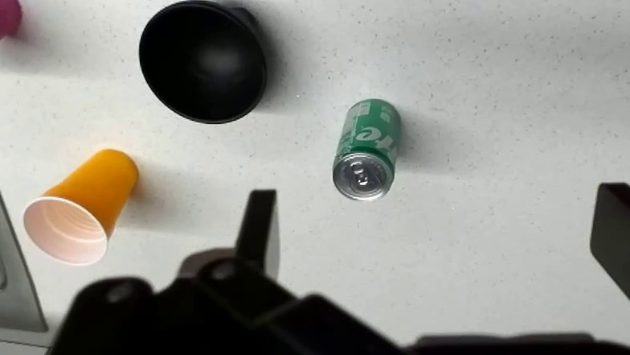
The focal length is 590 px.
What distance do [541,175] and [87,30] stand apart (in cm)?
49.7

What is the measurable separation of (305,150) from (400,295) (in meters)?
0.236

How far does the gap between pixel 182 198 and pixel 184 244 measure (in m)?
0.075

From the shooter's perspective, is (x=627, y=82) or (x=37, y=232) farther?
(x=37, y=232)

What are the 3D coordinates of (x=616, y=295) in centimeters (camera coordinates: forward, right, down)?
(69.0, 35.4, 13.7)

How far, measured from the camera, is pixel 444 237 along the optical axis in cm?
68.5

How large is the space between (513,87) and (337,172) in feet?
0.636

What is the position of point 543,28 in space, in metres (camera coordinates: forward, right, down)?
(0.525, 0.209, -0.136)

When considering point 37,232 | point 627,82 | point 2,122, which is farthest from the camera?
point 2,122

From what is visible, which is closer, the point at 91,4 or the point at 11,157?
the point at 91,4

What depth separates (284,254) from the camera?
0.744 metres

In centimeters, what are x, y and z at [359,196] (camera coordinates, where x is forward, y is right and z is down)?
(54.0, 4.1, 1.7)

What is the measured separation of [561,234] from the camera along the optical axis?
654mm

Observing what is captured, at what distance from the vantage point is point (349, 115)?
1.922 ft

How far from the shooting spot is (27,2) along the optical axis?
1.962 feet

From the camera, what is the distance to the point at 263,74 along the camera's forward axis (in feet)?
1.743

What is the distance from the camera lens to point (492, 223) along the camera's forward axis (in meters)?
0.661

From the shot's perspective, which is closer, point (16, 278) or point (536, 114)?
point (536, 114)

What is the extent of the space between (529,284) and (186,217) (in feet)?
1.394

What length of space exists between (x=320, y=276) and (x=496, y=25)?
38.2 centimetres

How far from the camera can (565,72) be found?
1.789 feet

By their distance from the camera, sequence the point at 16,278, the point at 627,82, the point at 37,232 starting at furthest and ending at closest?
the point at 16,278
the point at 37,232
the point at 627,82

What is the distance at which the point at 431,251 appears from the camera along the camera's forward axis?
0.700m
